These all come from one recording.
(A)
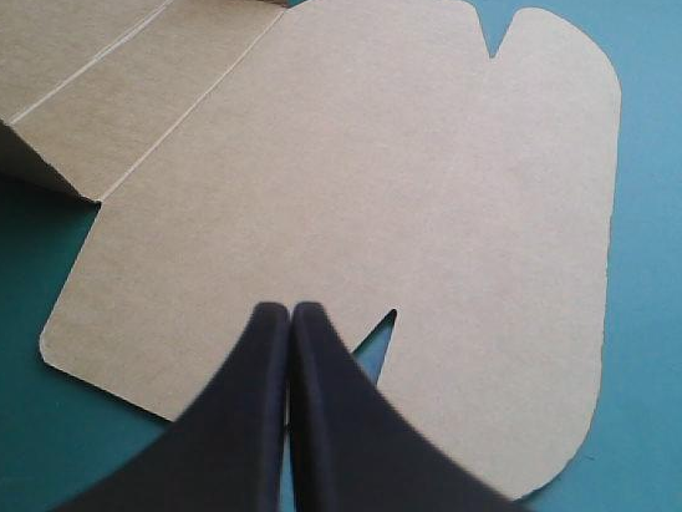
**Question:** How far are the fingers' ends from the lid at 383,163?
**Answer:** 289 millimetres

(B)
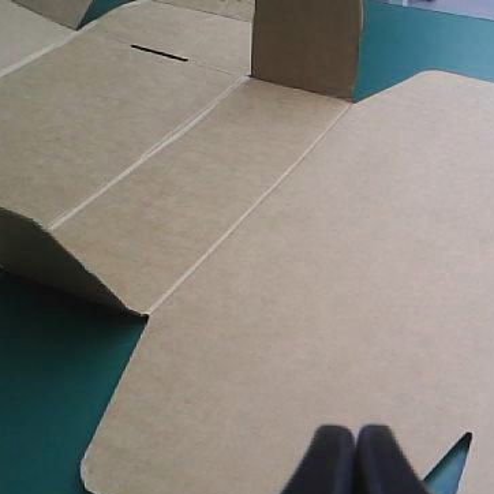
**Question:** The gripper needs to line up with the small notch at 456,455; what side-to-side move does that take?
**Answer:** 49 millimetres to the right

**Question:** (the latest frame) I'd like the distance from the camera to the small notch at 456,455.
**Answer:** 311 millimetres

